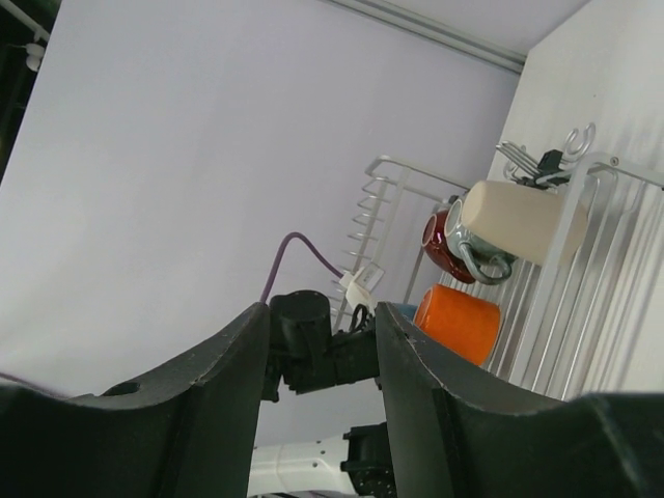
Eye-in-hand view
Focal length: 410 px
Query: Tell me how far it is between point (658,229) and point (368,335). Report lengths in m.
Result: approximately 0.302 meters
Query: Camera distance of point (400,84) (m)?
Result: approximately 0.855 meters
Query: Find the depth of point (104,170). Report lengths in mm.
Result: approximately 821 millimeters
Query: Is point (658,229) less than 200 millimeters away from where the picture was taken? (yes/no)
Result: no
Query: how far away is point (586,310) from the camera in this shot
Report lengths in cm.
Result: approximately 42.9 centimeters
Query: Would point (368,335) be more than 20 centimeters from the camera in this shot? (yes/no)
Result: yes
